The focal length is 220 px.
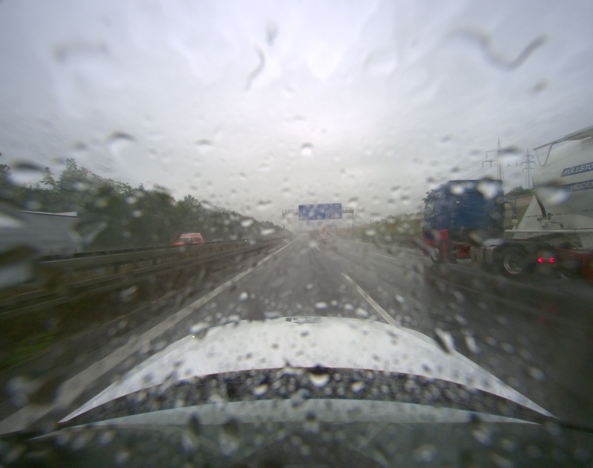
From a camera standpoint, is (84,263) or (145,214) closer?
(84,263)

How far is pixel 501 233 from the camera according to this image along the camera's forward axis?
8.63 metres

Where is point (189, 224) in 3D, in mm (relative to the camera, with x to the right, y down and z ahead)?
(-29606, -2021, 59268)

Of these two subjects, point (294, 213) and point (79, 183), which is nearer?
point (79, 183)

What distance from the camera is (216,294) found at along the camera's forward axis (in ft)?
19.0

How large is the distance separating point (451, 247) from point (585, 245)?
11.5 ft

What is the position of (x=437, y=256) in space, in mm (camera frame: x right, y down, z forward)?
(6393, 1074, 10337)

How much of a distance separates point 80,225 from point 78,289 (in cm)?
2049

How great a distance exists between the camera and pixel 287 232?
6701cm

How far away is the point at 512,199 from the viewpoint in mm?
8789

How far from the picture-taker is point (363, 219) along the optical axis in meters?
65.1

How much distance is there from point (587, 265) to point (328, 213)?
62.0 metres

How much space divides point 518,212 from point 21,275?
13.8m

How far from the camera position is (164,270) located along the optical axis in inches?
259

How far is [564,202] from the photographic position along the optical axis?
5.93 meters

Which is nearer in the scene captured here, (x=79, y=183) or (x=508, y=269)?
(x=508, y=269)

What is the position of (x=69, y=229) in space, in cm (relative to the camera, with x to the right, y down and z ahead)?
(-1796, -28, 1724)

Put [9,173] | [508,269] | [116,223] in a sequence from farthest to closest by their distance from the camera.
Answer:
[116,223] > [9,173] > [508,269]

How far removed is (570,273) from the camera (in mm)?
5230

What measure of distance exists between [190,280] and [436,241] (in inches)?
420

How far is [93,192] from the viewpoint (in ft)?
106

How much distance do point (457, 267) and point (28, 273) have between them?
467 inches

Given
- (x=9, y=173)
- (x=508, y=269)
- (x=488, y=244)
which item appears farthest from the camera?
(x=9, y=173)
